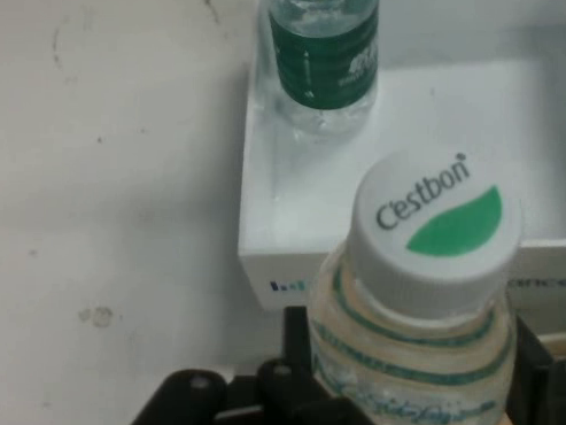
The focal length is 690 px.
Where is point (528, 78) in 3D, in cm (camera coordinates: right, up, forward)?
(15.7, 8.6, 44.9)

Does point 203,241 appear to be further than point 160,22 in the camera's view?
No

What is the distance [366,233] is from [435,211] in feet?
0.043

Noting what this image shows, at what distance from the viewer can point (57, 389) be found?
39.4 centimetres

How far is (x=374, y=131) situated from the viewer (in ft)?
1.462

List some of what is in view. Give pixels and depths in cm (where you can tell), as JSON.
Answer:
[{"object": "boxed bottle", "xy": [323, 38], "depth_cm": 36.3}, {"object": "held bottle", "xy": [426, 299]}]

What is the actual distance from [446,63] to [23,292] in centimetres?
30.7

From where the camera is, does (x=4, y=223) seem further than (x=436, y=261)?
Yes

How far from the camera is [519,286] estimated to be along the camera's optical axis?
0.356 meters

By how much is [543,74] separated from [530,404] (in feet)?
1.136

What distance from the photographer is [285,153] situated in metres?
0.447

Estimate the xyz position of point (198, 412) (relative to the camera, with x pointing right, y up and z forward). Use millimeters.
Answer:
(-15, -34, 119)

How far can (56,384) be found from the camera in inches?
15.57

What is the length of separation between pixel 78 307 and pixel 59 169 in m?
0.102

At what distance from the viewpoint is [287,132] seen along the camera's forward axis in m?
0.453

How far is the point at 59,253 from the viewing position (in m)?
0.436

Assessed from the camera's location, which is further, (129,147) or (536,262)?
(129,147)

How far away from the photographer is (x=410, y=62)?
0.467m
